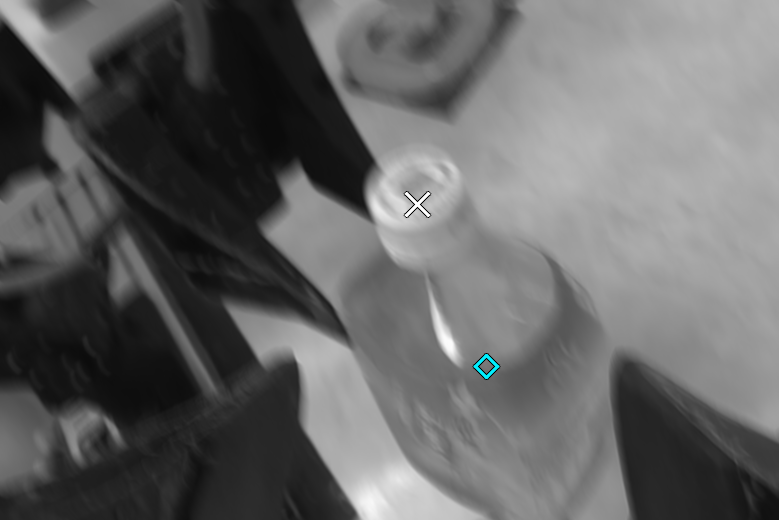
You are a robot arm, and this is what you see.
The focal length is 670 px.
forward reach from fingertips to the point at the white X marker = 2 inches
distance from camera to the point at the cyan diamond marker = 9 inches
